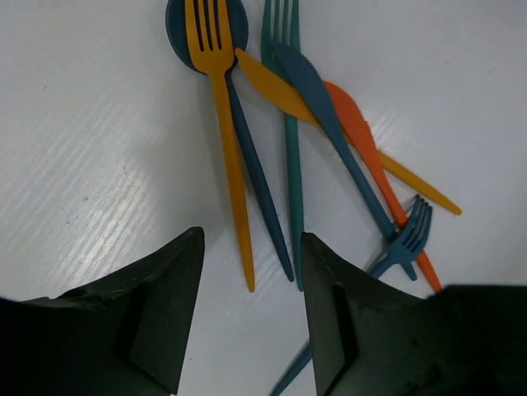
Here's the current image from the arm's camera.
How far laterally do the gripper fingers have to travel to be aligned with the dark blue spoon at (257, 190)?
Right 0.002 metres
How far laterally do the gripper fingers have to travel to be aligned with the teal fork at (290, 165)?
Right 0.021 metres
How far laterally do the gripper fingers have to travel to be aligned with the yellow fork at (224, 124)?
Left 0.015 metres
How far laterally do the gripper fingers have to travel to be aligned with the dark blue knife at (328, 124)?
Right 0.042 metres
How far laterally do the gripper fingers have to travel to be aligned with the blue fork at (408, 235)?
Right 0.101 metres
How far laterally do the gripper fingers have to travel to be aligned with the orange knife at (361, 141)?
Right 0.064 metres
Figure out the distance from the fingertips to the yellow knife at (272, 82).
0.084 metres
The dark blue knife at (328, 124) — depth?
0.182 metres
